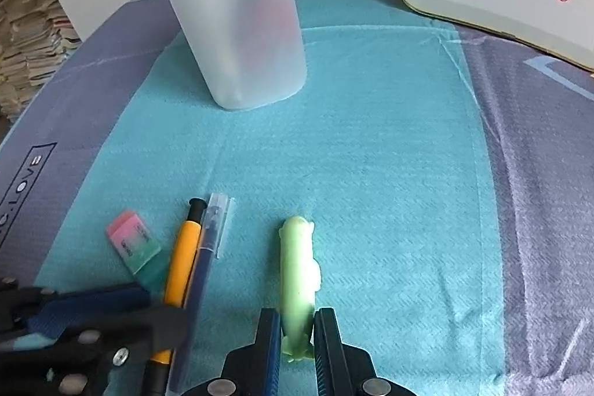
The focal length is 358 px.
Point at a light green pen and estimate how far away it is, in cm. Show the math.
Location: (297, 270)
Edges: (278, 288), (319, 288)
Apparent span = 319 - 278 = 41 px
Real span: about 1.6 cm
Depth = focal length * real span / apparent span = 358 * 1.6 / 41 = 14.0 cm
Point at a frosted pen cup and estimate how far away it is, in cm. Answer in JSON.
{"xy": [240, 27], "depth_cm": 16.8}
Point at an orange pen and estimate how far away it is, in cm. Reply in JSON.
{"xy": [179, 260], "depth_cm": 15.7}
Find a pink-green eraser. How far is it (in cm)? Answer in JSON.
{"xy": [133, 242], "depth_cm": 16.8}
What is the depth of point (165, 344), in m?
0.13
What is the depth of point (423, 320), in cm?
13.4
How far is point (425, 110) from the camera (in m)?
0.19
